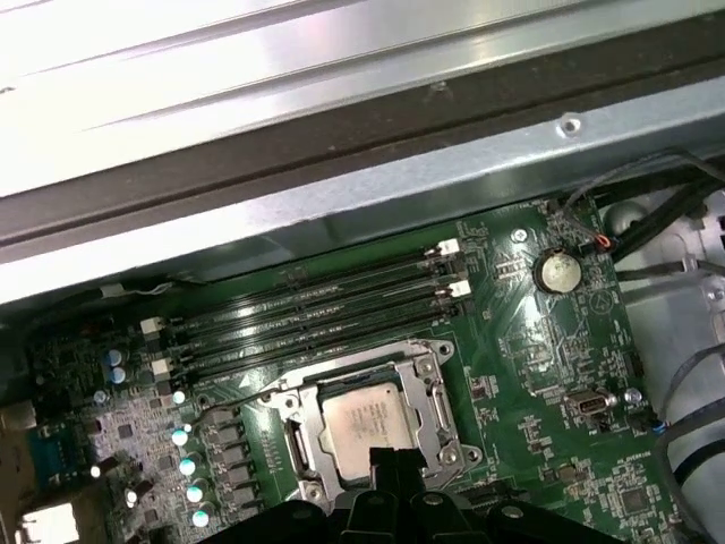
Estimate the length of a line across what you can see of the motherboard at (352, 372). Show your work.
Real span ≈ 30.7 cm
Edges: (34, 372), (641, 372)
Span in pixels = 641 - 34 = 607 px
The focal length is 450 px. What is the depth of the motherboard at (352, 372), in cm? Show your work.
Depth = focal length · real span / span in pixels = 450 · 30.7 / 607 = 22.8 cm
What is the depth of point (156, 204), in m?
0.081
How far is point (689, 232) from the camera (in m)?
0.248
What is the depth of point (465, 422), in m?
0.228
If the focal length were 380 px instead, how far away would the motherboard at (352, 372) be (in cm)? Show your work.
Depth = focal length · real span / span in pixels = 380 · 30.7 / 607 = 19.2 cm
